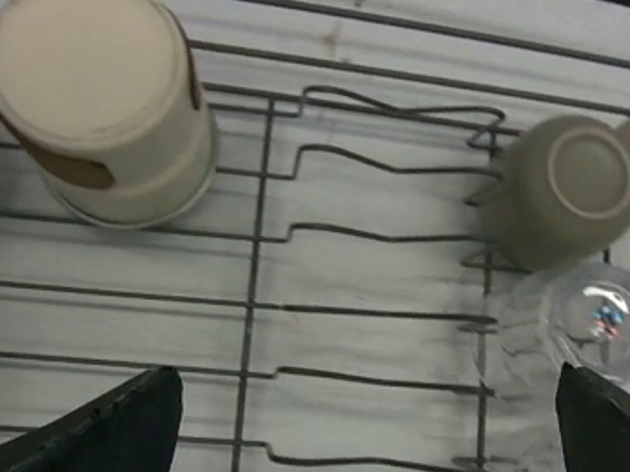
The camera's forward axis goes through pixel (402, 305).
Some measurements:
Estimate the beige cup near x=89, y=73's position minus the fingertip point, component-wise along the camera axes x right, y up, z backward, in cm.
-9.3, 10.0, -8.0
